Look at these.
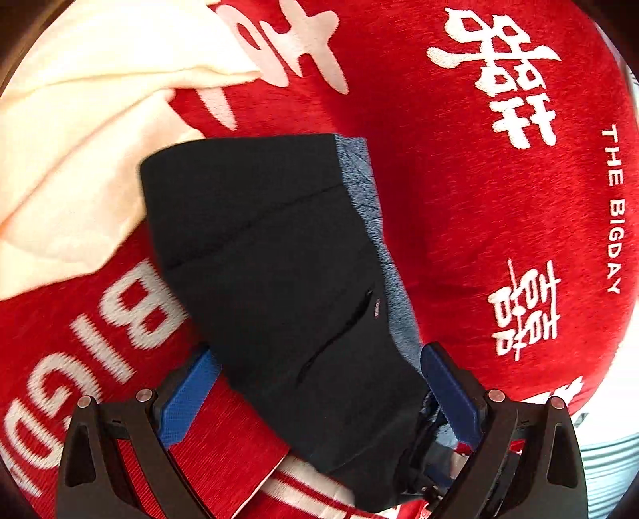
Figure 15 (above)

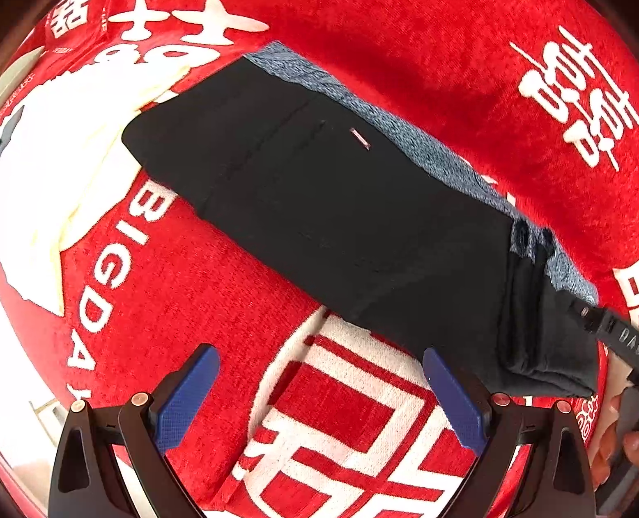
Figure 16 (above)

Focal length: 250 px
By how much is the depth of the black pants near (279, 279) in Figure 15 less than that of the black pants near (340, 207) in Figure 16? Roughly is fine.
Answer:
50 millimetres
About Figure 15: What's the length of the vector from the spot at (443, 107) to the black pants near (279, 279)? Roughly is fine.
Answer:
Around 228 millimetres
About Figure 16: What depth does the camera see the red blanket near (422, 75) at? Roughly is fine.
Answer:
Around 203 millimetres
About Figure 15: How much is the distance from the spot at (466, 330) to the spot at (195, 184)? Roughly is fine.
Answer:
Around 380 millimetres
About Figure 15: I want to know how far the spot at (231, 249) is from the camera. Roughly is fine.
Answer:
Around 110 millimetres
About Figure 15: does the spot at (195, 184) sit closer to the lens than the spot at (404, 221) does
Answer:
Yes
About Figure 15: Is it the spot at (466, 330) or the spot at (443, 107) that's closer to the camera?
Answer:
The spot at (443, 107)
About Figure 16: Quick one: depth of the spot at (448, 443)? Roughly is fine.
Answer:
Around 143 millimetres
